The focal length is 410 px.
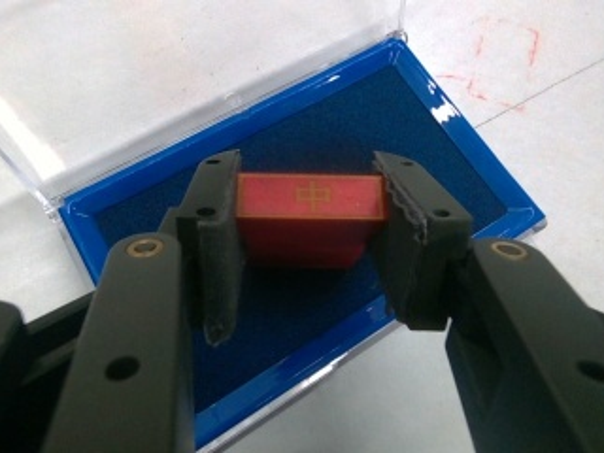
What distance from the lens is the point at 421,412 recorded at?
0.427 feet

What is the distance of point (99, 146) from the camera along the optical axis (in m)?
0.146

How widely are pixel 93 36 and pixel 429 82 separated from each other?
0.132 meters

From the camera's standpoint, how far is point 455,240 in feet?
0.270

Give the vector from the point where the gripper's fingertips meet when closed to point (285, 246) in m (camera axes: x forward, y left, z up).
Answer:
(-0.001, 0.002, -0.010)

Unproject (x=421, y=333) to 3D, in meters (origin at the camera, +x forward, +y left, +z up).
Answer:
(0.138, -0.039, -0.035)

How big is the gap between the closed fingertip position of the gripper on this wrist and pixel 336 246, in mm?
15

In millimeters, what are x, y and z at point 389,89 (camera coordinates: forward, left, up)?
(148, -31, 49)

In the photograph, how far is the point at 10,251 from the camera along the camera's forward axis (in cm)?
13.1

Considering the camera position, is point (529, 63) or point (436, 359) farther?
point (529, 63)

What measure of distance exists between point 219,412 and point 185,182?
7.0 centimetres

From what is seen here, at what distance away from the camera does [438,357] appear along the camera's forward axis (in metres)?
0.136

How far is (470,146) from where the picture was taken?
0.469 ft

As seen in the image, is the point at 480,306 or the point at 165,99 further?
the point at 165,99

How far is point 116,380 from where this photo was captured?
2.07 inches

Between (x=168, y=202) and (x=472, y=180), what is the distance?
10.0 centimetres

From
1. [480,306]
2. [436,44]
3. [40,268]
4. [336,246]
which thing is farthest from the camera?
[436,44]

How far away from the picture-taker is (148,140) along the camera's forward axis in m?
0.148

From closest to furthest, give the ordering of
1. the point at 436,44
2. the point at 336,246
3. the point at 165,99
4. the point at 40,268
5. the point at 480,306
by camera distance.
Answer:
the point at 480,306 → the point at 336,246 → the point at 40,268 → the point at 165,99 → the point at 436,44

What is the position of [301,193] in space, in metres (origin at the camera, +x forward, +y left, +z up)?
(0.098, 0.000, 0.008)

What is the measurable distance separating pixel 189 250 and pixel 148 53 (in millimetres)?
115

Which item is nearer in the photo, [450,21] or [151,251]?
[151,251]

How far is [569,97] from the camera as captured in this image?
174 millimetres

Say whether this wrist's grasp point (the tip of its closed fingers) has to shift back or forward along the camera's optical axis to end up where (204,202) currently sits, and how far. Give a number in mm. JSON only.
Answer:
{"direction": "back", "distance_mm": 23}

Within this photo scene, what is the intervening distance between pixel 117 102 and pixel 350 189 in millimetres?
104

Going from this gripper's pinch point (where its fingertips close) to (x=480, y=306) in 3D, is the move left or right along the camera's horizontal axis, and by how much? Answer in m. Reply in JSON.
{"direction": "right", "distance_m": 0.033}

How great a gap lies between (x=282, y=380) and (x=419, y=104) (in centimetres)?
10.4
